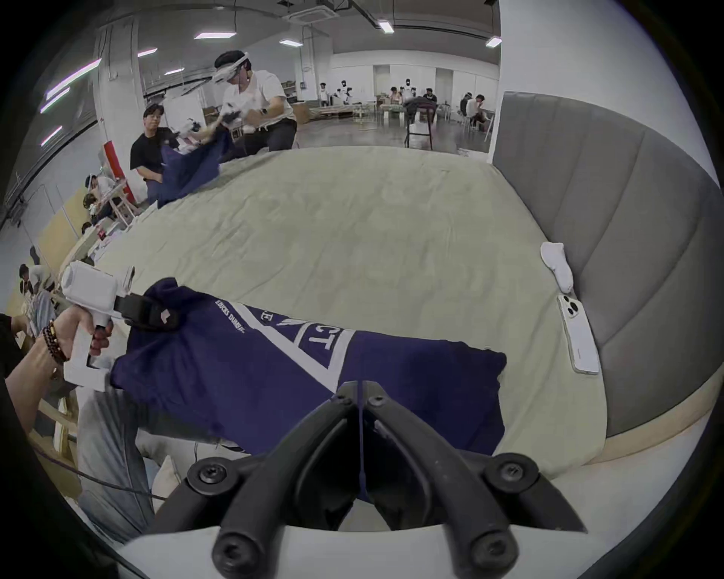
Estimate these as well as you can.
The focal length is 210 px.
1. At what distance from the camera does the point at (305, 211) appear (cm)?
Around 48.9 centimetres.
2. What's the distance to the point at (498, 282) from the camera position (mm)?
Around 326 millimetres.
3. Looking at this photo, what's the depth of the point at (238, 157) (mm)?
Around 1185 millimetres.
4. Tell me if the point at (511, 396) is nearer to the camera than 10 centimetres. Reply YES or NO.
NO.
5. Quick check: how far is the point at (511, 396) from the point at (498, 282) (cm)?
Around 19.5 centimetres.
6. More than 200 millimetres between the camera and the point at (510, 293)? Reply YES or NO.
YES.
